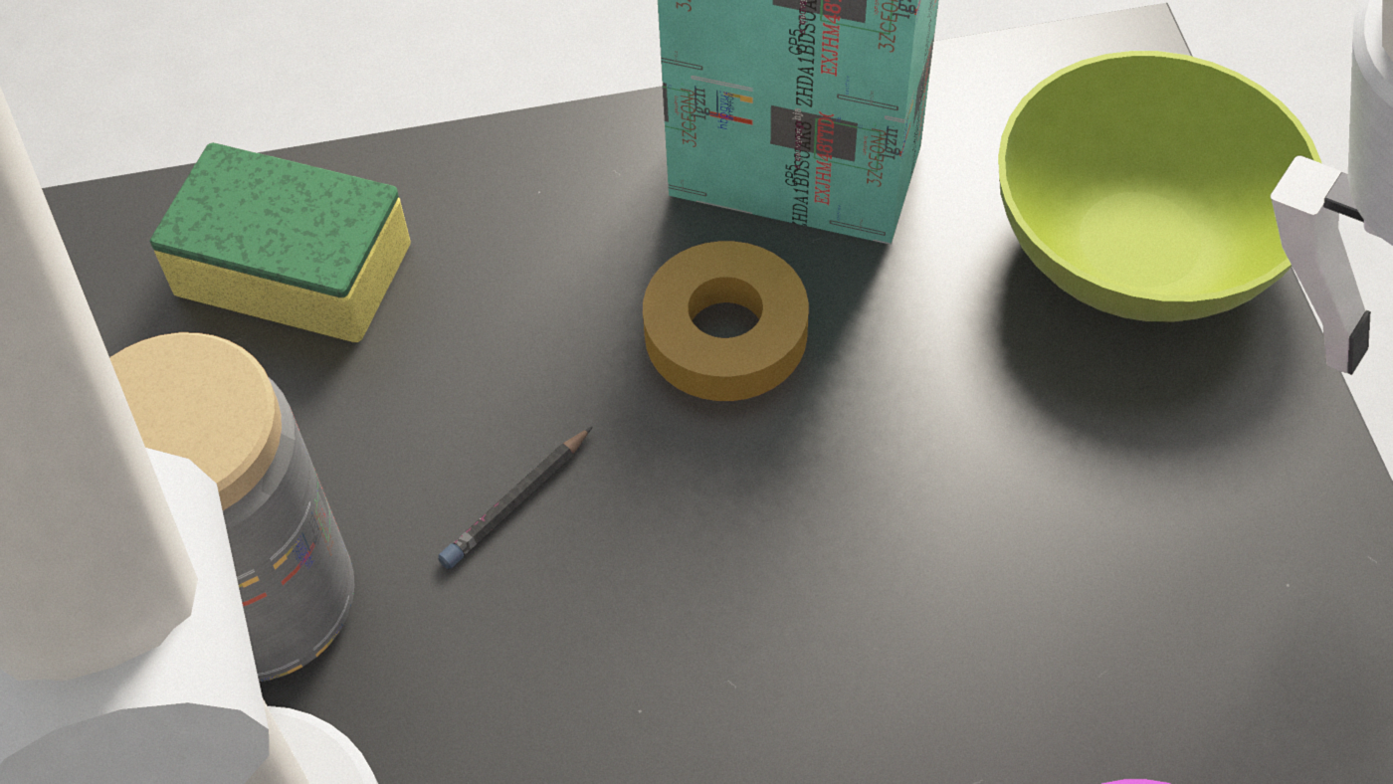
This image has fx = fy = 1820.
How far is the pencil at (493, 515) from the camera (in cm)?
76.6
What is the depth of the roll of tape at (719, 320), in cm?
76.6
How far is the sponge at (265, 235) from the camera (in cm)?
76.8
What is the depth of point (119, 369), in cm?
61.7
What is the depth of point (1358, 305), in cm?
65.2
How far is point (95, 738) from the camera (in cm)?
46.1
